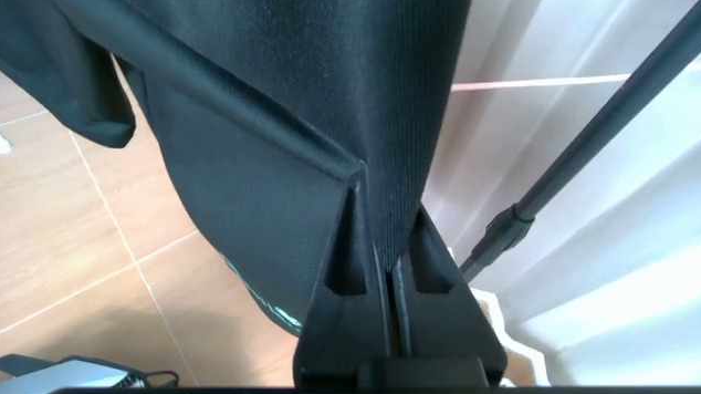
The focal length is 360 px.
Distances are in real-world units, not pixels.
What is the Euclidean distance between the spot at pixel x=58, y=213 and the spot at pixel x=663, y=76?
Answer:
143.6 centimeters
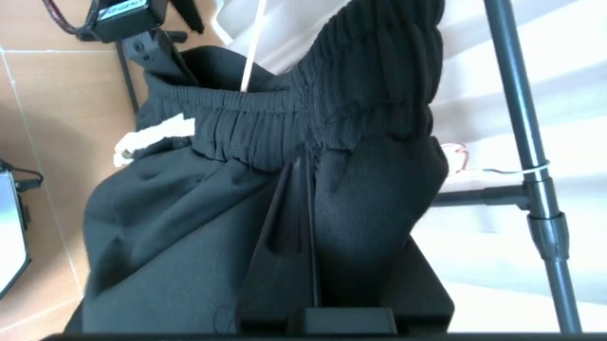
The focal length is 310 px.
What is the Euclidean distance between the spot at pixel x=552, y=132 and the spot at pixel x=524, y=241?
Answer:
26.8 centimeters
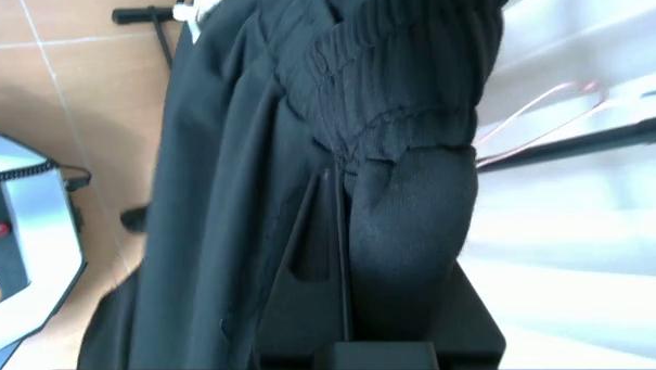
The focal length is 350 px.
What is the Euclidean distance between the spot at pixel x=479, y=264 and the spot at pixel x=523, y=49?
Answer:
61.1 centimeters
